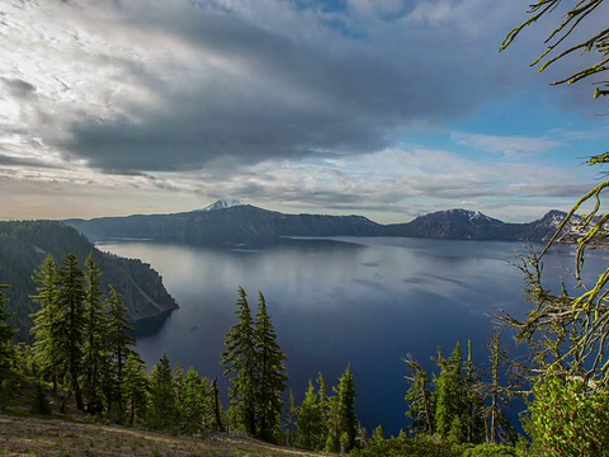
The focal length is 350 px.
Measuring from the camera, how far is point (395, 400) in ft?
248

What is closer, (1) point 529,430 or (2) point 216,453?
(1) point 529,430

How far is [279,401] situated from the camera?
33.6m

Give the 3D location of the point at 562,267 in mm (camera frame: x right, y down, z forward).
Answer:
(4855, 729, 6918)

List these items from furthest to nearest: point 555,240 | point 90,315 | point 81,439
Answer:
point 90,315 > point 81,439 > point 555,240

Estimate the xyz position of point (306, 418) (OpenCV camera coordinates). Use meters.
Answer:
(0.09, 26.35, 49.20)

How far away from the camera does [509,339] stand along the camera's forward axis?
75759 millimetres

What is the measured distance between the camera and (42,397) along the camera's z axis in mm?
21643

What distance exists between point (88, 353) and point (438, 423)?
118 ft

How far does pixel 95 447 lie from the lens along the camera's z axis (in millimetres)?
13974

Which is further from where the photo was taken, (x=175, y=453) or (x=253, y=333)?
(x=253, y=333)

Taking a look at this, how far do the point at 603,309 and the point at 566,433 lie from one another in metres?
2.12

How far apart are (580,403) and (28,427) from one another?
67.9 feet

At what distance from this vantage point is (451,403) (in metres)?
39.8

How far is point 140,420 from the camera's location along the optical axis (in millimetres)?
31314

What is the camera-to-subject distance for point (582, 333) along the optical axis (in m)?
6.86

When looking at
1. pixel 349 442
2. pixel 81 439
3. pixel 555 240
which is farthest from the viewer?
pixel 349 442

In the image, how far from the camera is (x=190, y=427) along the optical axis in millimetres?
24948

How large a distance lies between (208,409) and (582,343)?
55041mm

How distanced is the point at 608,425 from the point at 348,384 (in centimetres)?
4262

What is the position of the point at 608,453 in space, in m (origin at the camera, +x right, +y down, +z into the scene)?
(4.23, 3.15, 5.15)

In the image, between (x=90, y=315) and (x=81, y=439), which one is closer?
(x=81, y=439)

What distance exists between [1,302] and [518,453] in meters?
32.5
